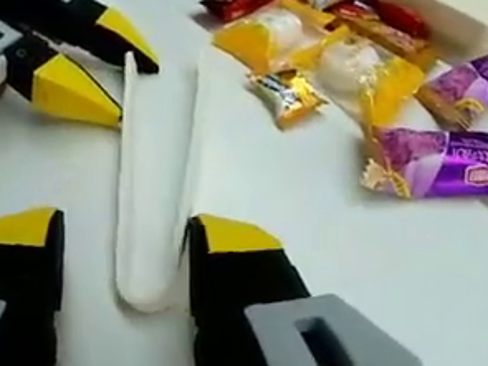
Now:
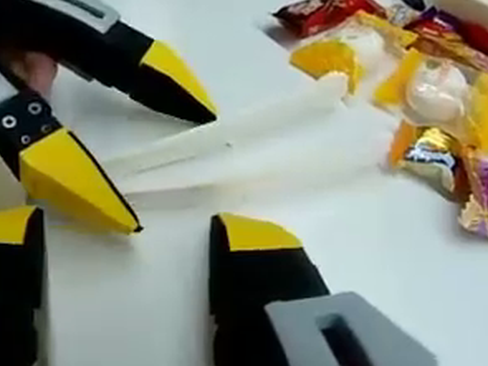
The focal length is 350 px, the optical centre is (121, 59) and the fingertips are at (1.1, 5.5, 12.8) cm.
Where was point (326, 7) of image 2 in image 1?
out of view
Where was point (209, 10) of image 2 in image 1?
out of view
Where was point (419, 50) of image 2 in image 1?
[338, 30]
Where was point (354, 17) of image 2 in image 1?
[276, 2]
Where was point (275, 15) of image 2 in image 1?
[201, 3]
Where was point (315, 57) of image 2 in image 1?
[234, 38]
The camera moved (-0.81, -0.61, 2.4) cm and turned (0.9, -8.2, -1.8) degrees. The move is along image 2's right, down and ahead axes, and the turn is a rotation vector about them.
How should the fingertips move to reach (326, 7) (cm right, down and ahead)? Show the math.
In image 1: out of view, so can't triangulate
Depth by eye ≈ 21.1 cm
Right of the camera ≈ 14.2 cm
Down from the camera ≈ -3.6 cm
From the fingertips = (right, down, depth) − fingertips = (14.2, -3.6, 21.1) − (1.1, 5.5, 12.8) = (13.1, -9.1, 8.3) cm
Would closing now pinch that exact spot? no
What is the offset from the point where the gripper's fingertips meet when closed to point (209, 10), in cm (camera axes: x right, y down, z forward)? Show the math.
In image 1: out of view, so can't triangulate
Depth by eye ≈ 28.5 cm
Right of the camera ≈ 7.3 cm
Down from the camera ≈ -4.1 cm
From the fingertips = (right, down, depth) − fingertips = (7.3, -4.1, 28.5) − (1.1, 5.5, 12.8) = (6.2, -9.6, 15.7) cm
Would closing now pinch that exact spot? no
